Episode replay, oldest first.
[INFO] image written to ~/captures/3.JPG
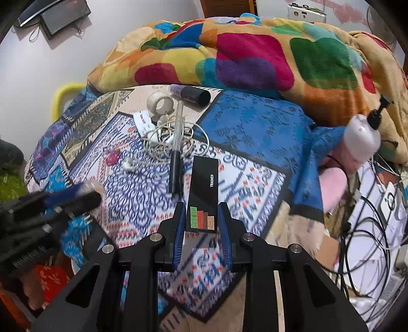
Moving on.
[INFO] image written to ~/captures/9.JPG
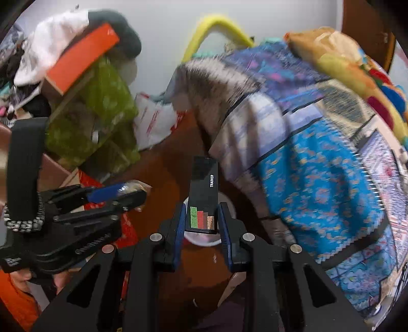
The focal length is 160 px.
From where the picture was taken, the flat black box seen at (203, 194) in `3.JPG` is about 13.4 cm away.
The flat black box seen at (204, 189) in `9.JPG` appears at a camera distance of 13.7 cm.
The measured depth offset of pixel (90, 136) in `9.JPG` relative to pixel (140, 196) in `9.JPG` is 35.4 cm.
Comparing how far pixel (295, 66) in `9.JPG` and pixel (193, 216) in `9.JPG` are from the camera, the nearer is pixel (193, 216) in `9.JPG`.
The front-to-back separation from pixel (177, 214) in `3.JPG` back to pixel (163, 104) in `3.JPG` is 12.3 cm.
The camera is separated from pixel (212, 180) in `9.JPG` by 14.2 cm.
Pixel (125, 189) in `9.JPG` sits 19.0 cm from the camera.
